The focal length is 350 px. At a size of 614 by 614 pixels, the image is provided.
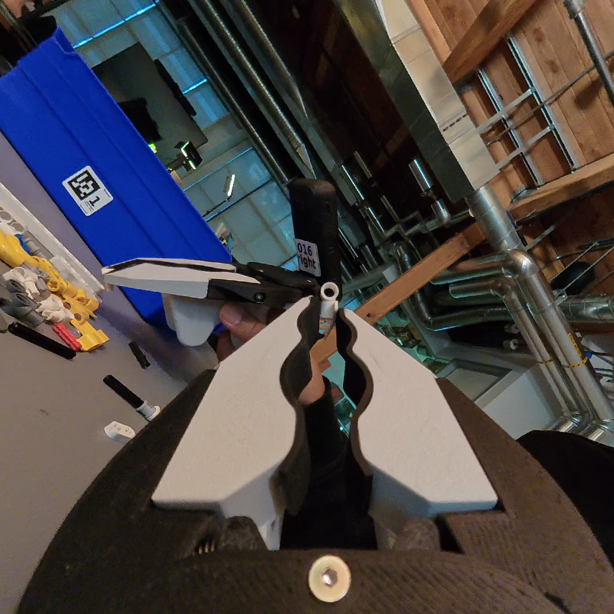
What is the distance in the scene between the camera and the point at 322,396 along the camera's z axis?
333 millimetres

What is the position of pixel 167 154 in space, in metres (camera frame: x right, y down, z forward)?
(-1.785, -1.963, 5.018)

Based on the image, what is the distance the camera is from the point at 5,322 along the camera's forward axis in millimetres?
158

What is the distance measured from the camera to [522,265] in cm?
238.8

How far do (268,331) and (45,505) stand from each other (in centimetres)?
8.7

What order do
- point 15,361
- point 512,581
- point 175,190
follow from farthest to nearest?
point 175,190
point 15,361
point 512,581

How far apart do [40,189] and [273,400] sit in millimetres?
378

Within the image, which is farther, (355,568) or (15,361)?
(15,361)

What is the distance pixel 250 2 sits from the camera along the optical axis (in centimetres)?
470.4

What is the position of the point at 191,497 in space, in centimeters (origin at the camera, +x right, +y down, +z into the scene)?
(-2.1, 3.5, 6.3)

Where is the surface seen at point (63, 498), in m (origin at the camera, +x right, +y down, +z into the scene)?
(-0.080, 0.064, 0.117)

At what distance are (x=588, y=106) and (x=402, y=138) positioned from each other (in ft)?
5.44

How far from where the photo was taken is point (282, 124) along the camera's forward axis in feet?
17.30

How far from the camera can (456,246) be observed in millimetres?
3090

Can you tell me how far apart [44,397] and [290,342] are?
0.11 metres

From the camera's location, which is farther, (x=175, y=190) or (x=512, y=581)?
(x=175, y=190)

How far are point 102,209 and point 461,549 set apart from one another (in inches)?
15.63

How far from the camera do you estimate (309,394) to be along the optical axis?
1.027ft

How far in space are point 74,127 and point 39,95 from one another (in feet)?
0.15

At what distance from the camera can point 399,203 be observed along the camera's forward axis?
14.815 ft

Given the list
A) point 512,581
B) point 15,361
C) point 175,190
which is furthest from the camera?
point 175,190

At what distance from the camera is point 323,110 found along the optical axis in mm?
4865

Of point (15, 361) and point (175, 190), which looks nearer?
point (15, 361)
